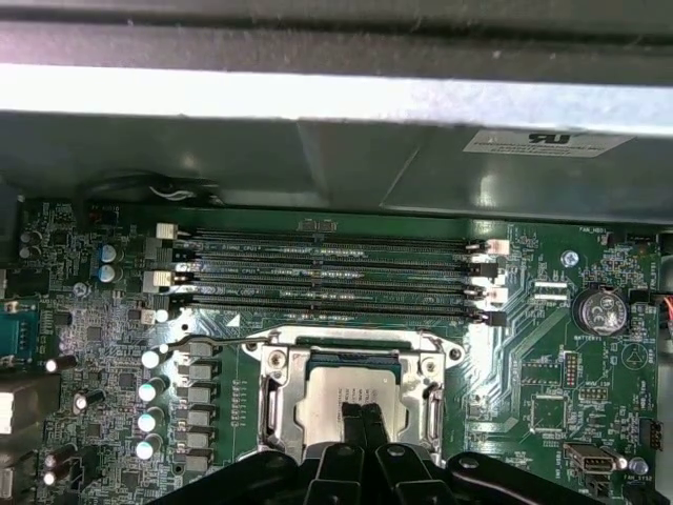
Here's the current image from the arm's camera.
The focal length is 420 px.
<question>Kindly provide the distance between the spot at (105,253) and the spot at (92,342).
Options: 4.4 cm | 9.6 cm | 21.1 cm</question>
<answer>4.4 cm</answer>
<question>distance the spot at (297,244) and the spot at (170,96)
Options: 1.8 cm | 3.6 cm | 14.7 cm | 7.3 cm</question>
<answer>14.7 cm</answer>
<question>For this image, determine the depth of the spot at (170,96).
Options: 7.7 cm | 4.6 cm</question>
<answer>4.6 cm</answer>
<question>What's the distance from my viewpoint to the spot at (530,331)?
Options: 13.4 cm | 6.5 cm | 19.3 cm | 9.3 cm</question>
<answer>19.3 cm</answer>
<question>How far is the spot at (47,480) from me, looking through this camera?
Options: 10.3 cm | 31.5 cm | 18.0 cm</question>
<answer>18.0 cm</answer>
